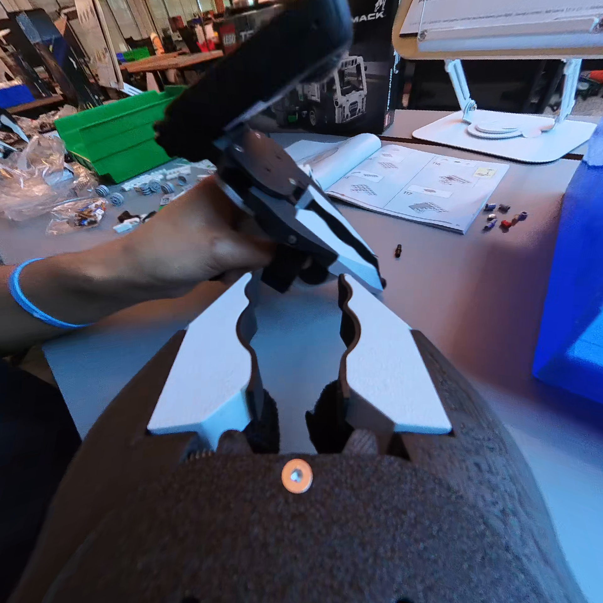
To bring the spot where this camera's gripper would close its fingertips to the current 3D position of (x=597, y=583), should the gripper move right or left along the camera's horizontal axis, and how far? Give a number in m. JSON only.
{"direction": "right", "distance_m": 0.128}

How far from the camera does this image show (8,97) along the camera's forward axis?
1.847 meters

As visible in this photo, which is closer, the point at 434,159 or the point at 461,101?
the point at 434,159

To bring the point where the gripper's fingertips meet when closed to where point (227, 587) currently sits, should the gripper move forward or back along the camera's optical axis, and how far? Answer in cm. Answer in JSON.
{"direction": "back", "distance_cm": 11.5}

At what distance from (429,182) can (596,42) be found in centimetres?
17.3

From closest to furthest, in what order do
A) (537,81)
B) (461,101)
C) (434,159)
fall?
1. (434,159)
2. (461,101)
3. (537,81)

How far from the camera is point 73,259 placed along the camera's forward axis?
18.8 centimetres

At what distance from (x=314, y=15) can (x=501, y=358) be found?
0.735 ft

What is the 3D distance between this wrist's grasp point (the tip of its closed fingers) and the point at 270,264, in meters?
0.044

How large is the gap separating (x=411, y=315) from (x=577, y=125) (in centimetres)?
46.6

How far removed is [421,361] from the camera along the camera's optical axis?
8.0 cm

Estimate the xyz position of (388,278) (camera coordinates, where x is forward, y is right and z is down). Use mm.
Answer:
(244, 84, -22)

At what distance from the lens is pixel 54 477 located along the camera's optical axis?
193 millimetres

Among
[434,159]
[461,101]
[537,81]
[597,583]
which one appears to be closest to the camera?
[597,583]

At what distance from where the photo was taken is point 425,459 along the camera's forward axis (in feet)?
0.182

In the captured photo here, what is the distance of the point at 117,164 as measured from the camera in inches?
19.95

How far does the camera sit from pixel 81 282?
18.7cm

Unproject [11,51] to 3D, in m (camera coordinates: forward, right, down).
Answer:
(1.954, -2.238, -1.932)

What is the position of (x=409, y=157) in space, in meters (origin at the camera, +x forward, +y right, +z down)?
(0.392, 0.167, -0.223)

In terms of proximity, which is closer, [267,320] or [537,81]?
[267,320]

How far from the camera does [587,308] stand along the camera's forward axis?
0.372ft

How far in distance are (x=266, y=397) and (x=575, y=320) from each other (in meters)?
0.178

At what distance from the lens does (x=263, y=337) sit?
221mm

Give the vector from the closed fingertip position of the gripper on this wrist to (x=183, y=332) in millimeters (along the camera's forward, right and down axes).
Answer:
(-60, -42, 26)

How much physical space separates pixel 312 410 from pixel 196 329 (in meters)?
0.114

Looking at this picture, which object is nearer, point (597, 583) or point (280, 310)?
point (597, 583)

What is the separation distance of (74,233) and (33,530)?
402mm
